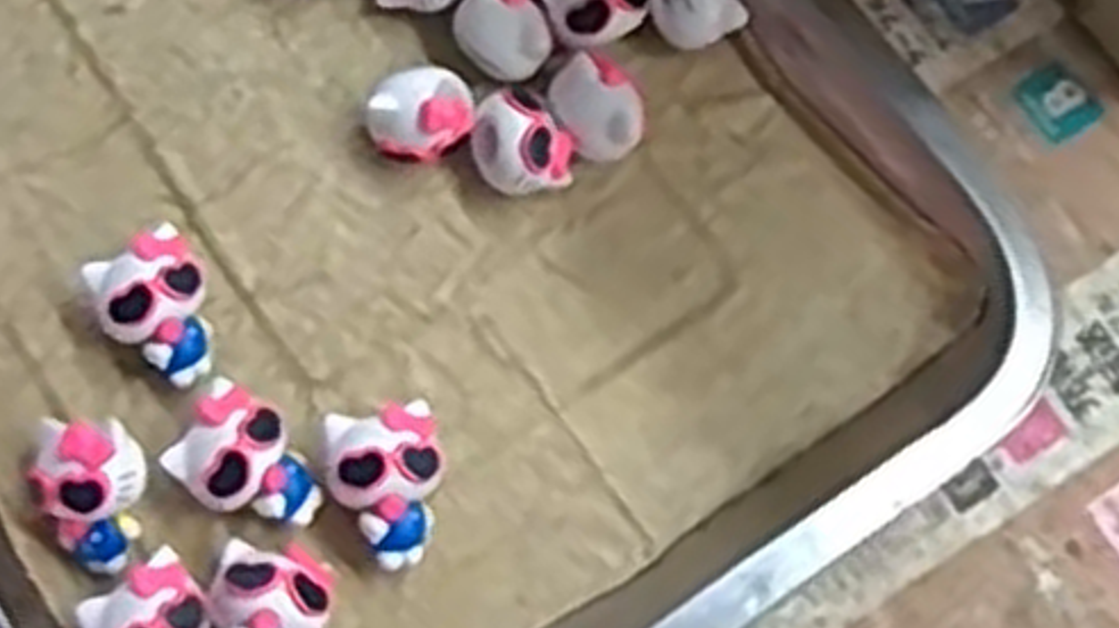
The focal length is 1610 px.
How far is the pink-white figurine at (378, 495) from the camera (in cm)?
36.2
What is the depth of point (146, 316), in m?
0.362
